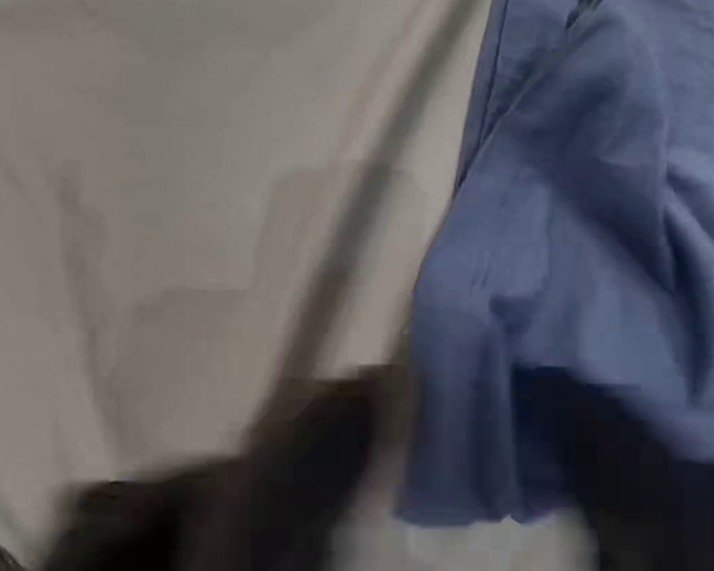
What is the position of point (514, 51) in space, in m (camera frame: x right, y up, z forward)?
(0.062, 0.096, 0.129)

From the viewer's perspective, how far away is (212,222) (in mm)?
135

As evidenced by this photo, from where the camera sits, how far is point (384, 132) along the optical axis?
13.3cm

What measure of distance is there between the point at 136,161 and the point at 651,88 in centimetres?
21.3

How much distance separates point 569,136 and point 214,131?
137 millimetres

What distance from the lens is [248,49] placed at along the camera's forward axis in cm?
13.2

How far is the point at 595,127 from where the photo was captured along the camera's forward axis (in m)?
0.121

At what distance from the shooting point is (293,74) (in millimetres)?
132

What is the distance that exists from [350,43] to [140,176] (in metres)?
0.096

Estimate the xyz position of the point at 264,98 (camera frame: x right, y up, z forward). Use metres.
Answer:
(-0.038, 0.067, 0.133)

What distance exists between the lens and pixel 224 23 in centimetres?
13.3

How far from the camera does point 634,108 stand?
11.5 cm

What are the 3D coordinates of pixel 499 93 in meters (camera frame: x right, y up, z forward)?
(0.054, 0.075, 0.129)

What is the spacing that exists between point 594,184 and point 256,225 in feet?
0.421

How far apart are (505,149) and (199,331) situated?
0.131m

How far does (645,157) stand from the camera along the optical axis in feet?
0.378

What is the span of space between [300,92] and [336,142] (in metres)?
0.025

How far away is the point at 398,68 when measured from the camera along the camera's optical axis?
0.132 meters
